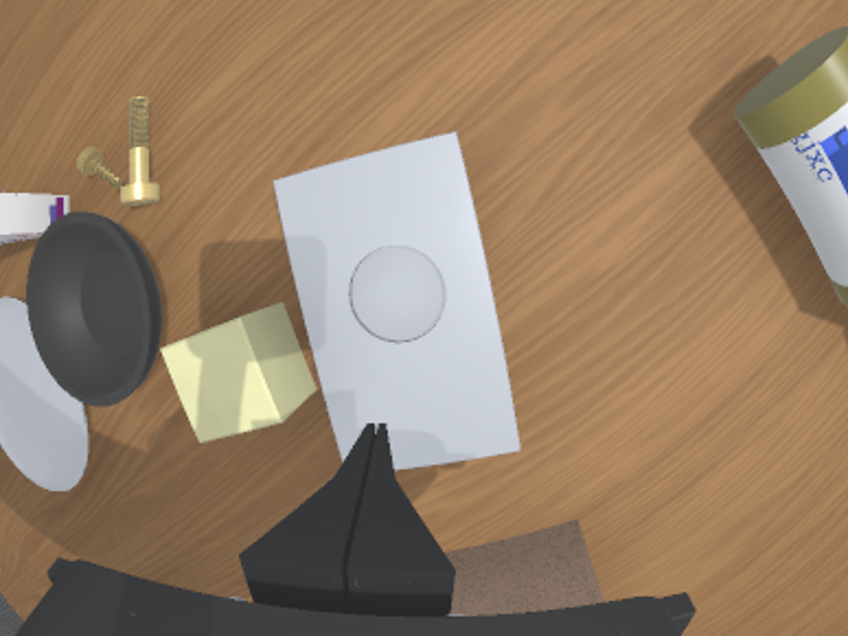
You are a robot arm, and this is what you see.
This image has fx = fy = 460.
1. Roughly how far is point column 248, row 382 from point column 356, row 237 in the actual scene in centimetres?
7 cm.
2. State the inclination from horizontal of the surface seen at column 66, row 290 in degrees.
44 deg.
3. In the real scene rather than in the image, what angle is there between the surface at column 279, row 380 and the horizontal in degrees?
90 deg.
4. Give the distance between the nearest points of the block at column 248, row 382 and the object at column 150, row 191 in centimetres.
6 cm.
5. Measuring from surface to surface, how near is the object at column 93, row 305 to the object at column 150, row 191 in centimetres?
1 cm.
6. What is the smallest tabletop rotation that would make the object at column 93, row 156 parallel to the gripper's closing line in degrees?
33 deg.
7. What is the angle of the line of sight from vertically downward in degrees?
12 deg.
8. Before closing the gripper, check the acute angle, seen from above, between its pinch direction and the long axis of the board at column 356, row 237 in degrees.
77 deg.
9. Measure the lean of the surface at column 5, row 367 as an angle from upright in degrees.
90 deg.
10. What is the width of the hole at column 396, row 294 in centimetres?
4 cm.
